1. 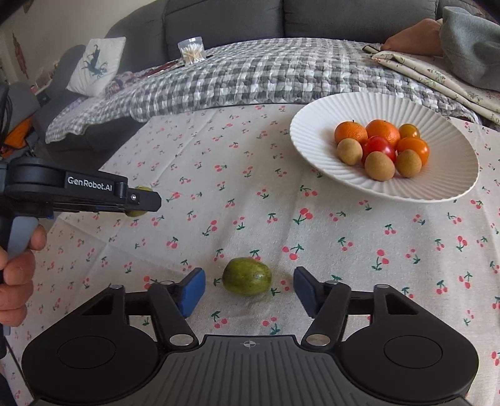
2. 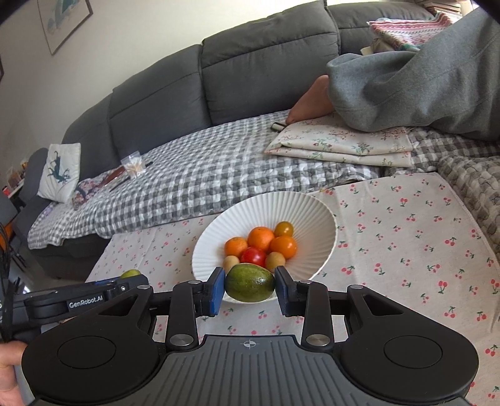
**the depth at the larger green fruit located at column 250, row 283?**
The depth of the larger green fruit located at column 250, row 283 is 12.6 centimetres.

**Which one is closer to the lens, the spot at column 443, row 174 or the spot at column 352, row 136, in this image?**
In this photo, of the spot at column 443, row 174 and the spot at column 352, row 136, the one closer to the camera is the spot at column 443, row 174.

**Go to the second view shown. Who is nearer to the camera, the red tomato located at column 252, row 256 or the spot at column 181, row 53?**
From the camera's viewpoint, the closer of the red tomato located at column 252, row 256 and the spot at column 181, row 53 is the red tomato located at column 252, row 256.

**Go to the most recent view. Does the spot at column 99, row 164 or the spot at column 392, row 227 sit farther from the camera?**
Comparing the spot at column 99, row 164 with the spot at column 392, row 227, the object at greater depth is the spot at column 99, row 164.

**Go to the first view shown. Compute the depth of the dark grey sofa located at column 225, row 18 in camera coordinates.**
The depth at the dark grey sofa located at column 225, row 18 is 68.5 centimetres.

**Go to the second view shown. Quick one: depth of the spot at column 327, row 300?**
The distance from the camera to the spot at column 327, row 300 is 7.9 centimetres.

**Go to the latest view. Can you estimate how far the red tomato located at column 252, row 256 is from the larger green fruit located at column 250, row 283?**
The 3D distance between the larger green fruit located at column 250, row 283 and the red tomato located at column 252, row 256 comes to 18.7 centimetres.

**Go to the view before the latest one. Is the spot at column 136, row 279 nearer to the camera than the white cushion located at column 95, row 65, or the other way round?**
Out of the white cushion located at column 95, row 65 and the spot at column 136, row 279, closest to the camera is the spot at column 136, row 279.

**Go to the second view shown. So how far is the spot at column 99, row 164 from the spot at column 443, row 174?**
The estimated distance from the spot at column 443, row 174 to the spot at column 99, row 164 is 147.2 centimetres.

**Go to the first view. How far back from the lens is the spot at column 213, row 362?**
The depth at the spot at column 213, row 362 is 4.9 centimetres.

